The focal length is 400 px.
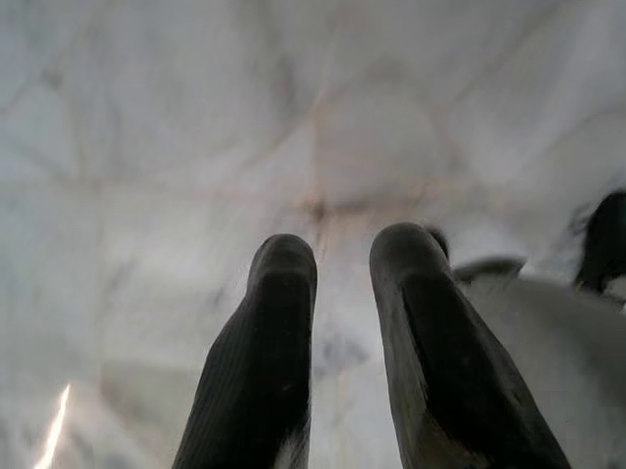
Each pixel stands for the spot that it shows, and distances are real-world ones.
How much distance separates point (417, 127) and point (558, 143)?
0.658ft

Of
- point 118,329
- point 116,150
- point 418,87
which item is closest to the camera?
point 418,87

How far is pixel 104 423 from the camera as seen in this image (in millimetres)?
801

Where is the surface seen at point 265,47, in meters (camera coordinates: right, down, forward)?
(-0.069, -0.271, 0.584)

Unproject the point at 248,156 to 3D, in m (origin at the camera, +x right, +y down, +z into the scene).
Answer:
(-0.099, -0.121, 0.624)

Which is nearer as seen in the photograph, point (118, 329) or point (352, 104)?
point (352, 104)

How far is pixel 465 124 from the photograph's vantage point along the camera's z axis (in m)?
0.577

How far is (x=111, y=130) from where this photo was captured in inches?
25.33

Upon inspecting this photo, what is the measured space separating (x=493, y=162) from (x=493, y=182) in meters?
0.031

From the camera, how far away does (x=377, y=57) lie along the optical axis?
22.46 inches

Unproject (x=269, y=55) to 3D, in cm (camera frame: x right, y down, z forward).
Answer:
(-6.3, -26.0, 58.7)

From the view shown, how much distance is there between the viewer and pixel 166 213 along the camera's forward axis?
0.661 meters

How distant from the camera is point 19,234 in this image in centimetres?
74.7

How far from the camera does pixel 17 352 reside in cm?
80.7

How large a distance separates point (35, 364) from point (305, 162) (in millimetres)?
676

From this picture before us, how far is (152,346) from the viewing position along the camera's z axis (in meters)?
0.729

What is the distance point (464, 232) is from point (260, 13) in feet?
1.431

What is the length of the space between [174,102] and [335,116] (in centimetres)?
24.6

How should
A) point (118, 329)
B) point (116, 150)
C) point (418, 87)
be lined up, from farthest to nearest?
point (118, 329)
point (116, 150)
point (418, 87)

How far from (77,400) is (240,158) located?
595 millimetres

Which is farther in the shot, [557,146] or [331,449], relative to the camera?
[331,449]

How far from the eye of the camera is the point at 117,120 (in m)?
0.637

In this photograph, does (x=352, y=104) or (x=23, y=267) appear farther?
(x=23, y=267)
